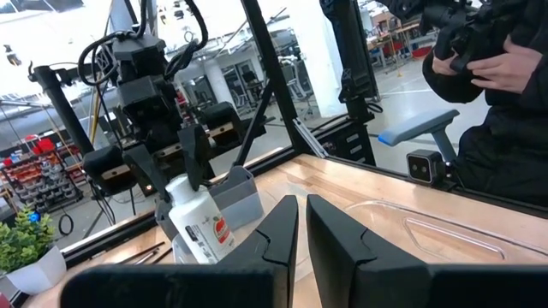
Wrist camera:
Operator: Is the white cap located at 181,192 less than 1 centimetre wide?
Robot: Nope
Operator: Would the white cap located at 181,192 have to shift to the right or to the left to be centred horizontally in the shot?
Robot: right
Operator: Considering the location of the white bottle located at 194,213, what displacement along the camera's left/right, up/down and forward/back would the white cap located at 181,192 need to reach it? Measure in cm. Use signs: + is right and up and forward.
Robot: (+1.3, -2.4, +0.5)
